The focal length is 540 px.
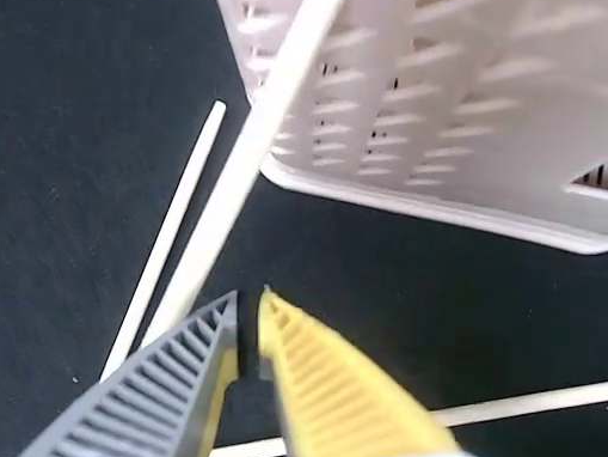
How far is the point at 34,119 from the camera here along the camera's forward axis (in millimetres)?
217

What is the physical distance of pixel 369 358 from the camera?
0.203 m

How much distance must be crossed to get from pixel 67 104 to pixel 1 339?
0.096 metres

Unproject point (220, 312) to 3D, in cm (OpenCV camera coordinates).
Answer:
(-1.9, 1.9, 12.2)

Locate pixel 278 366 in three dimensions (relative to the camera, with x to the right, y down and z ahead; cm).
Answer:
(-0.5, 2.8, 11.0)

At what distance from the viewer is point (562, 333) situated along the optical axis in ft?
0.681

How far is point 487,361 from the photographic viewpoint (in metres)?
0.204

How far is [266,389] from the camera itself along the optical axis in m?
0.199

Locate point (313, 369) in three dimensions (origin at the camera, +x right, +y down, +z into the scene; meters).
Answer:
(0.002, 0.027, 0.106)

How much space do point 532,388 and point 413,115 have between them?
0.407 feet

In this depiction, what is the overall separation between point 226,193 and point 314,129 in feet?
0.178

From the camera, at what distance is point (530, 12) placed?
0.289ft

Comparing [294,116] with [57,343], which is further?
[57,343]

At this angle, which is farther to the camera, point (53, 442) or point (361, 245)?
point (361, 245)

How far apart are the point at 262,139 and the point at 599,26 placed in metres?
0.059

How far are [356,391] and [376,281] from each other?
110 mm

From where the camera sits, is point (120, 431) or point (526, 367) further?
point (526, 367)

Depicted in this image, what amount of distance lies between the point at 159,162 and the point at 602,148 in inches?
6.01

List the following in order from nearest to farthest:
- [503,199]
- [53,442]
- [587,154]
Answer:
[53,442]
[587,154]
[503,199]

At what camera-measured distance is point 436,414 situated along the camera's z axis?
7.84 inches

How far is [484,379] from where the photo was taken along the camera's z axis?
0.203 metres

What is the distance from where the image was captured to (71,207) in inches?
8.28

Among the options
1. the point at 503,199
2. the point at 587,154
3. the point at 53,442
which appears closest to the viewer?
the point at 53,442
